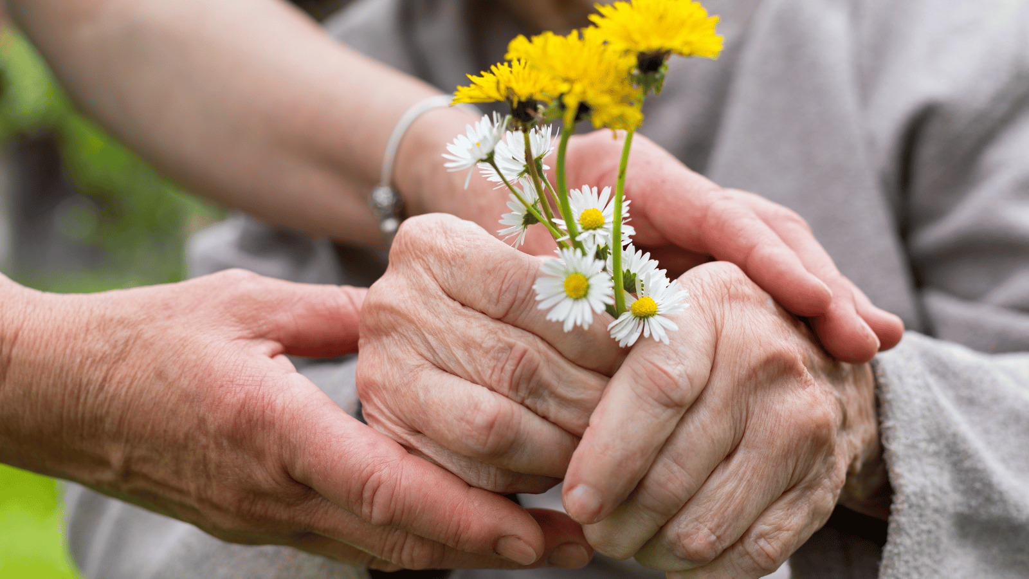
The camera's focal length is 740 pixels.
The camera depth at the silver bracelet is 27.8 centimetres.
